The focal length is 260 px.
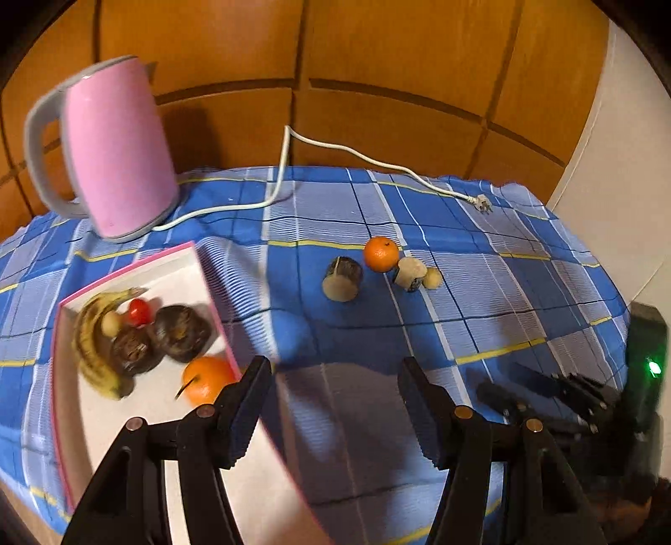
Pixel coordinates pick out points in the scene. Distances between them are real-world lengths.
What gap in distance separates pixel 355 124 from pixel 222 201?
0.264 meters

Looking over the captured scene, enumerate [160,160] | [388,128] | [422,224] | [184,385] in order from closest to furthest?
[184,385] → [160,160] → [422,224] → [388,128]

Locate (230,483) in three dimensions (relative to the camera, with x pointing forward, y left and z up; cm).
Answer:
(12.8, 7.0, -12.9)

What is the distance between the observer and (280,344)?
0.611 feet

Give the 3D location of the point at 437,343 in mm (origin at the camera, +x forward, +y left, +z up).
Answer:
(230, -99, -49)

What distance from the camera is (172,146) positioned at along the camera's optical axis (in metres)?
0.338

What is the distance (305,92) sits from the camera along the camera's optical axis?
32.6cm

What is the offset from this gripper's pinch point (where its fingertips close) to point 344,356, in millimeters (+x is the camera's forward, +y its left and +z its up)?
(72, -9, -17)

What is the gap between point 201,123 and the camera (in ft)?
1.062

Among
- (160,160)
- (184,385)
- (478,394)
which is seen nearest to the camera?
(184,385)

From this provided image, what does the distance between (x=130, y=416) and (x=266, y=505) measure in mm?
126

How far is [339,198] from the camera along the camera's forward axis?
14.02 inches

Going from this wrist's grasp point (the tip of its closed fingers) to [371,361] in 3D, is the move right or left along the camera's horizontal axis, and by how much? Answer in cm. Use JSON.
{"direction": "right", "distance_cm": 3.2}

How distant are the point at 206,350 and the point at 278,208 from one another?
0.676ft

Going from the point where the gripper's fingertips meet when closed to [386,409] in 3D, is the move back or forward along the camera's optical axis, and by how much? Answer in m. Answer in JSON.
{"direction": "forward", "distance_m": 0.037}

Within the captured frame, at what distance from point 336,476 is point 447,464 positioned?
115mm

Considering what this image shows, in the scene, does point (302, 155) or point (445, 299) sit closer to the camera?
point (445, 299)

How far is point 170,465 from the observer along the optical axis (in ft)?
0.411

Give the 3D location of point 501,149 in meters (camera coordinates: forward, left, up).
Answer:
(0.428, -0.383, 0.325)

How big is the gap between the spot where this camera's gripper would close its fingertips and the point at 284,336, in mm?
67

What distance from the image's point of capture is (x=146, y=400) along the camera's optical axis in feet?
0.496

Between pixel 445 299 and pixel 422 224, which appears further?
pixel 422 224

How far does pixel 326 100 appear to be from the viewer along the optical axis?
34.2cm

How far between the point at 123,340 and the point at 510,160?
751mm

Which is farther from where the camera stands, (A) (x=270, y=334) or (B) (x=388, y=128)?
(B) (x=388, y=128)

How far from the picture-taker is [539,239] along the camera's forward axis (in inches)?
15.89

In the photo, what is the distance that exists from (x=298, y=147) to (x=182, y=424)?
456 mm
